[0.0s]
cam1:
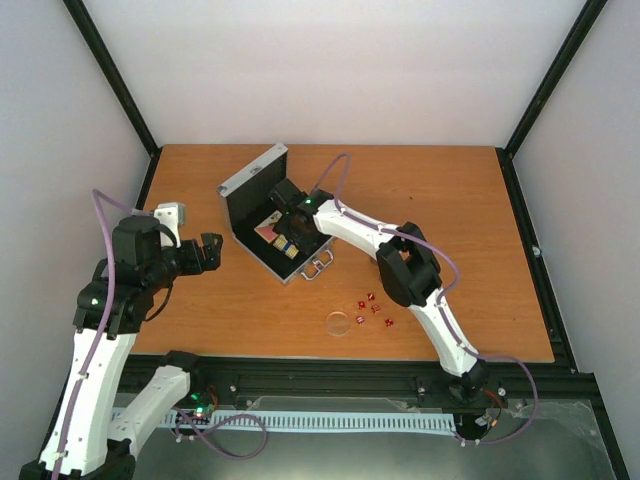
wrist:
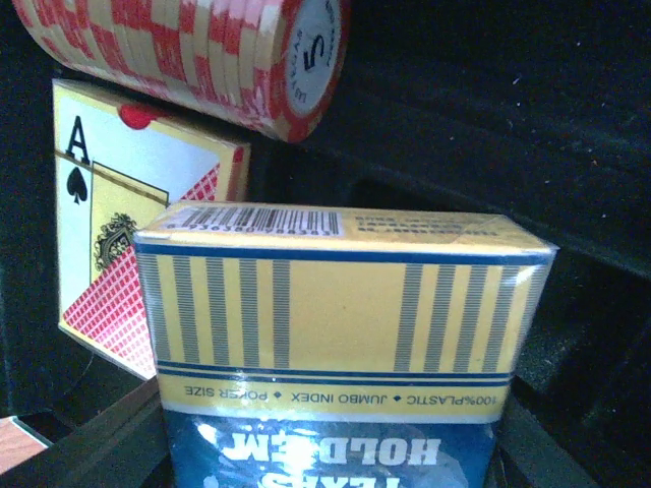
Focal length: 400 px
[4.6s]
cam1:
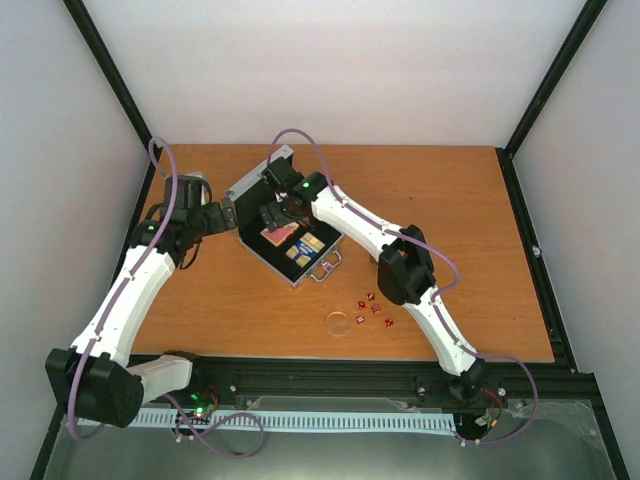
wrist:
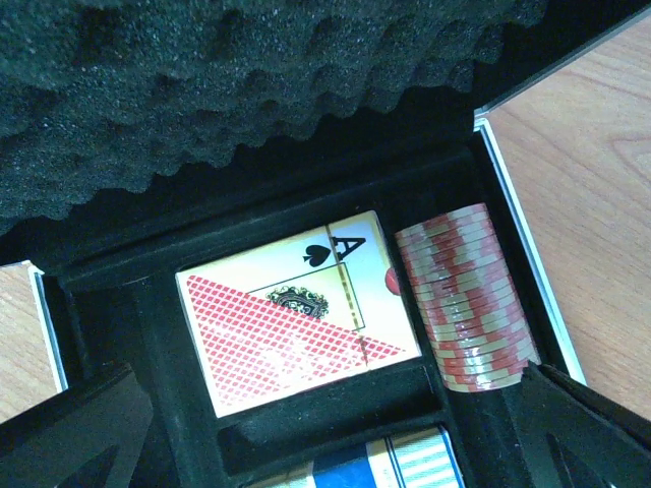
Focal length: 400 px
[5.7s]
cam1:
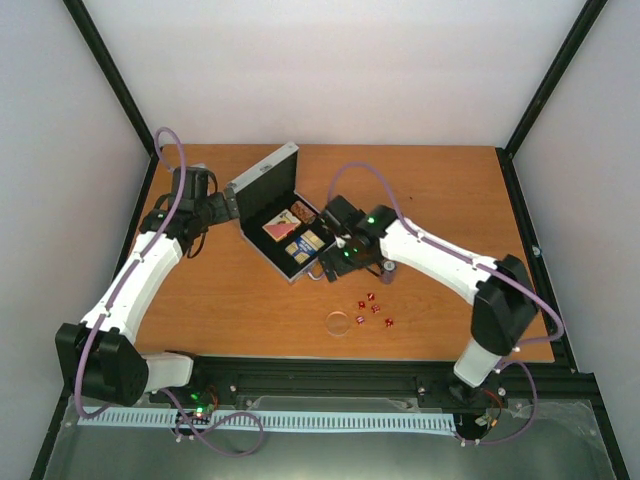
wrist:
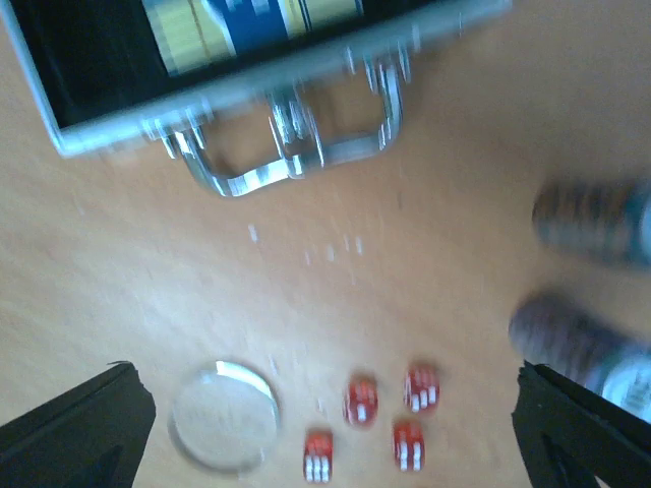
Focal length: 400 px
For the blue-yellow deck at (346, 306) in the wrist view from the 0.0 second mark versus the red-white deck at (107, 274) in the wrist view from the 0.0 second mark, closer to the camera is the blue-yellow deck.
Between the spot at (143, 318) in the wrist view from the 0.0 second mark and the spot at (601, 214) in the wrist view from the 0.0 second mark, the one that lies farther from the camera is the spot at (143, 318) in the wrist view from the 0.0 second mark.
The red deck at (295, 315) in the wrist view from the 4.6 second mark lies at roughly 16.8 cm from the camera.
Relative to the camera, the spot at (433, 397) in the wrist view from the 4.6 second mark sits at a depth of 17.1 cm.
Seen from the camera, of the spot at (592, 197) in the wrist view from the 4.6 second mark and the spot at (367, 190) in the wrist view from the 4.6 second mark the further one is the spot at (592, 197) in the wrist view from the 4.6 second mark.
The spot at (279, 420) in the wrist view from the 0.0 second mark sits 7.3 cm from the camera.
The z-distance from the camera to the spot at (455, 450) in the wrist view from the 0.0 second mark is 7.6 cm.
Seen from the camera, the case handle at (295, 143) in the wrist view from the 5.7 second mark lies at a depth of 20.0 cm.
